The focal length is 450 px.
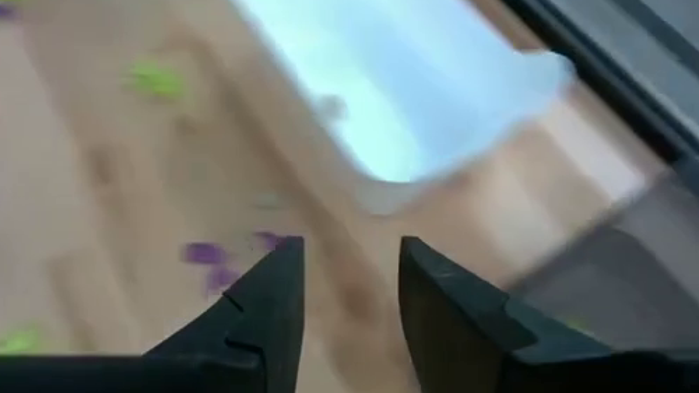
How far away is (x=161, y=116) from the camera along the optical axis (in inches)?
13.11

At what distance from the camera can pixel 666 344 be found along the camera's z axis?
0.938 ft

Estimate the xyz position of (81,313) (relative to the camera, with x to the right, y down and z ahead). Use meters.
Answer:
(-0.171, 0.075, 0.278)

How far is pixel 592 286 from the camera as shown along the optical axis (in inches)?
11.76

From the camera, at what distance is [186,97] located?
1.115 feet

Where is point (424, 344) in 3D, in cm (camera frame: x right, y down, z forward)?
(1.4, 2.9, 9.0)

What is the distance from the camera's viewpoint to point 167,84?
0.342m

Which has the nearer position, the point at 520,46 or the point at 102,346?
the point at 102,346

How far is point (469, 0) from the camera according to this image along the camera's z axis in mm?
377

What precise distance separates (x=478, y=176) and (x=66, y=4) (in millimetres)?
369

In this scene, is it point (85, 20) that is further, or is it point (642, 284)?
point (85, 20)

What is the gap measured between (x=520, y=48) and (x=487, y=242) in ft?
0.523

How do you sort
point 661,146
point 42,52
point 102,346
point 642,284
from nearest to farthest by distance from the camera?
point 102,346
point 642,284
point 661,146
point 42,52

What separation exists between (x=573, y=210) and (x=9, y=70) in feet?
1.445

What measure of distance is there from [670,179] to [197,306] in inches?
13.02

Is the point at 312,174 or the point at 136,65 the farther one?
the point at 136,65

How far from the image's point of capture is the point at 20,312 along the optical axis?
27.7 cm

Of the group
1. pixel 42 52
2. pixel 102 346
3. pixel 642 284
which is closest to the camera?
pixel 102 346

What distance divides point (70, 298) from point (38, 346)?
0.107ft

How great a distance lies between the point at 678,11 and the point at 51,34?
0.521 m

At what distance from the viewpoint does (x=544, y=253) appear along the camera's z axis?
306mm

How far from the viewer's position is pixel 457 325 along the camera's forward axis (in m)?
0.075

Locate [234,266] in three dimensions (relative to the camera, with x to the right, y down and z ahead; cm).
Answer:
(-7.6, 4.6, 29.4)
